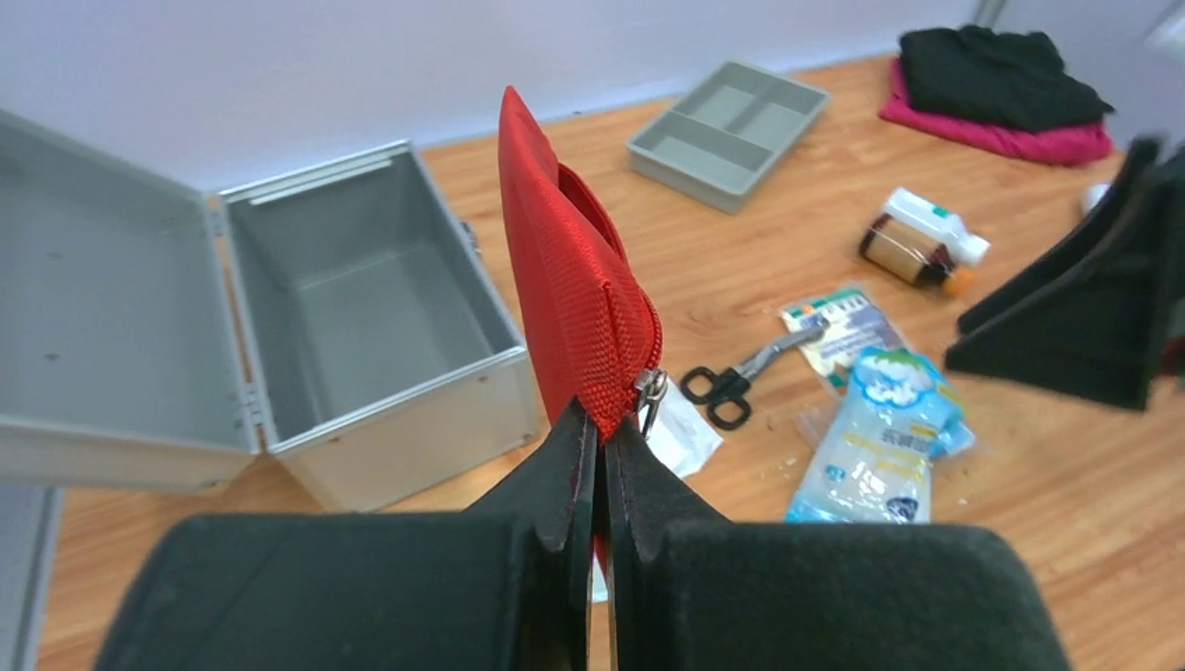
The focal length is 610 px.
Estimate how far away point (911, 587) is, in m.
0.032
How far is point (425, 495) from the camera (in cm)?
44.5
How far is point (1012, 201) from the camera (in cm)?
64.6
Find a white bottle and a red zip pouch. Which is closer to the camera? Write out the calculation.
White bottle: at (907, 206), depth ~ 57.8 cm
Red zip pouch: at (590, 318), depth ~ 12.2 cm
Depths: 12.2 < 57.8
Closer to the camera: red zip pouch
